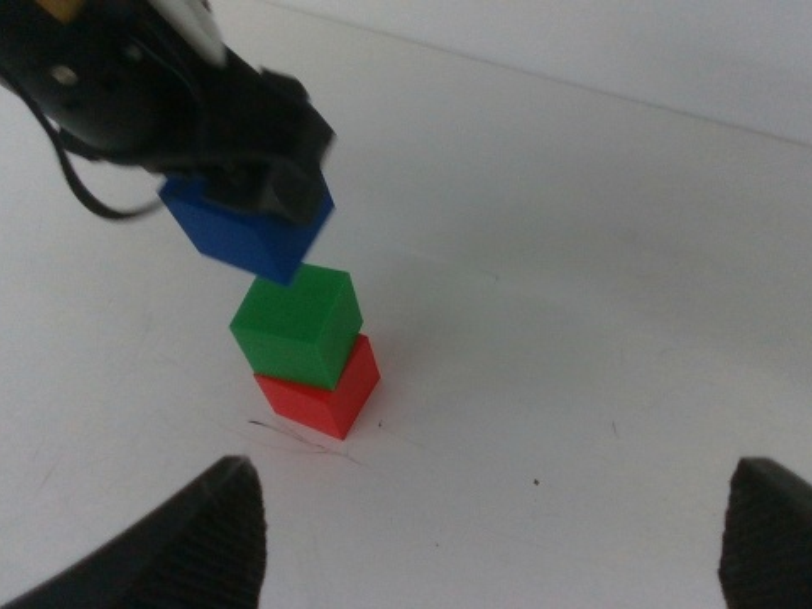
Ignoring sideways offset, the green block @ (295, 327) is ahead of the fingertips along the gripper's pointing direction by 27.4 centimeters.
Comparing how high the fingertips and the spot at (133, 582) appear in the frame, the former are higher.
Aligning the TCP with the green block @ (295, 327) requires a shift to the left.
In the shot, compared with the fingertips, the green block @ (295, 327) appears higher.
